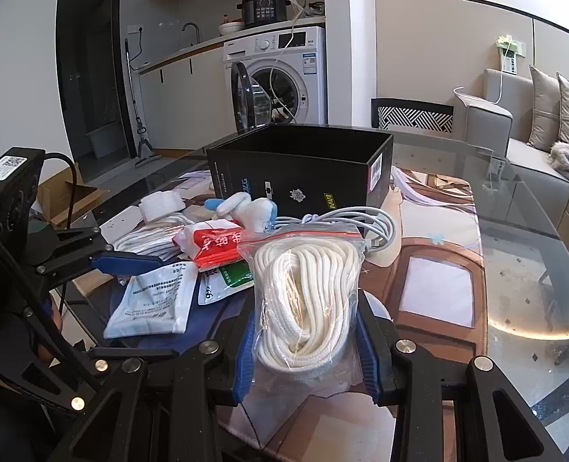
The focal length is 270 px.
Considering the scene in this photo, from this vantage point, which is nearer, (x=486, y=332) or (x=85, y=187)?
(x=486, y=332)

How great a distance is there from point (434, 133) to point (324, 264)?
1724 mm

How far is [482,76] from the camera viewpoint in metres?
1.048

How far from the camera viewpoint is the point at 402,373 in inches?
2.63

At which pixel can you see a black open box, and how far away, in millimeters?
(301, 166), 225 millimeters

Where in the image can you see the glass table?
[553,279]

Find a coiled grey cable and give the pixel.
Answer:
[358,221]

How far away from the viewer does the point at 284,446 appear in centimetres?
10.0

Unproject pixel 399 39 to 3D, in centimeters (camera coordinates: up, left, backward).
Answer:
(119.9, -68.4, -121.3)

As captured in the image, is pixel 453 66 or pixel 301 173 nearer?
pixel 301 173

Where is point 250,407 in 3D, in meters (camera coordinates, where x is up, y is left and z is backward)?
(-0.095, 0.020, -0.120)

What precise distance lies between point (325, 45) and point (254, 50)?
0.384 meters

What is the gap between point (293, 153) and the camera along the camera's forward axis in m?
0.354

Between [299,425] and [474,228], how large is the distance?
25.0 centimetres

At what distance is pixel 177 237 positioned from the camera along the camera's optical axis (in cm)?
21.2

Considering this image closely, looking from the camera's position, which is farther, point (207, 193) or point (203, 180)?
point (203, 180)

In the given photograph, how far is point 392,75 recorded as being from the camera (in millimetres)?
1379

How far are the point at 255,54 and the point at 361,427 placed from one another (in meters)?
1.509

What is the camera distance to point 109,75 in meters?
1.772

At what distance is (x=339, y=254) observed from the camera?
130mm
